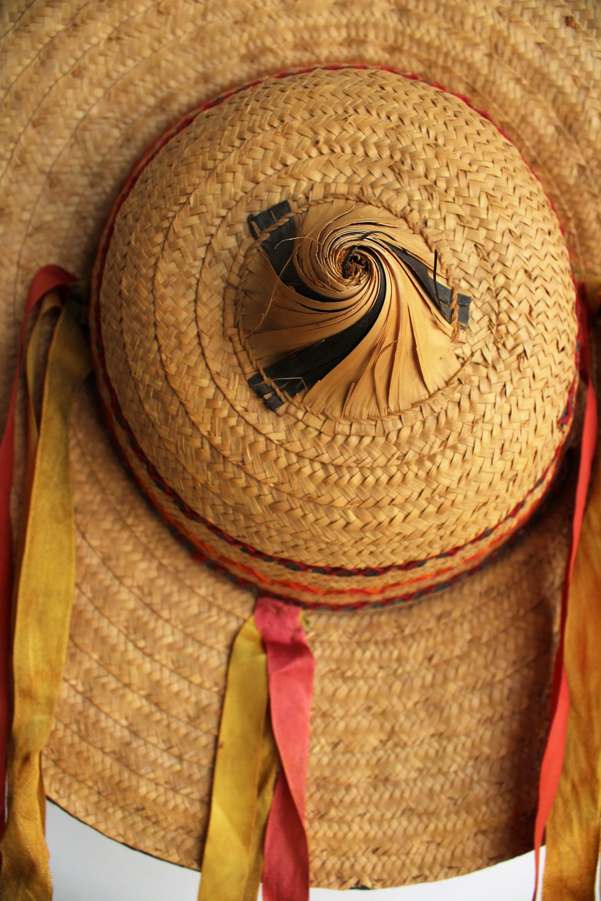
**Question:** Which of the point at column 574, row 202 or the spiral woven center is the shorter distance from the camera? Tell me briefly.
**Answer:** The spiral woven center.

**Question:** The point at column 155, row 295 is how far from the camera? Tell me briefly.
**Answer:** 455 mm from the camera.

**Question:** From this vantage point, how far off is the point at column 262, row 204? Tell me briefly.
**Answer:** Maybe 449 mm.

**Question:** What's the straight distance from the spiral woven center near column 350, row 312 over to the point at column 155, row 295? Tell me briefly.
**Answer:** 92 mm or so.

